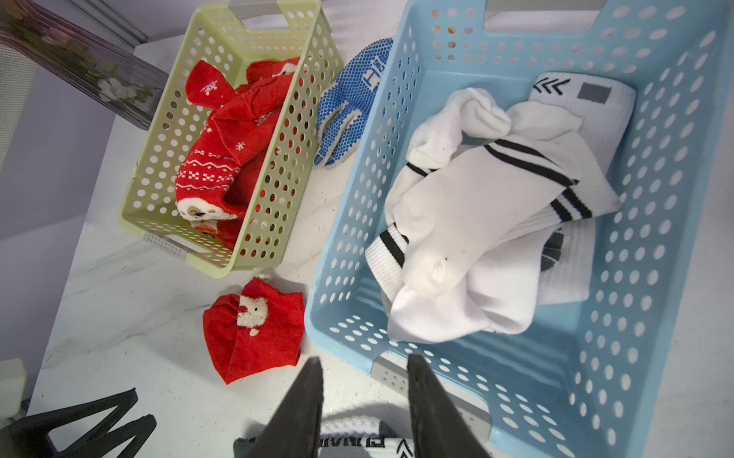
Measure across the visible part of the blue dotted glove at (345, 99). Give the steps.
Real size ≈ 14.8 cm
Edges: (324, 163), (364, 48)
Apparent size = √((364 − 324)² + (163 − 48)²) = 122 px
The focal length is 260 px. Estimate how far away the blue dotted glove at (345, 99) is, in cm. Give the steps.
Distance from the camera = focal length × real size ÷ apparent size = 260 × 14.8 ÷ 122 = 31.5 cm
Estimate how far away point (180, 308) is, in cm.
37.2
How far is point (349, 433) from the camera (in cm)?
25.0
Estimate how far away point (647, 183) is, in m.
0.180
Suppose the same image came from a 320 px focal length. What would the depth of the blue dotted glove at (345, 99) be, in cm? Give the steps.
Distance from the camera = focal length × real size ÷ apparent size = 320 × 14.8 ÷ 122 = 38.8 cm
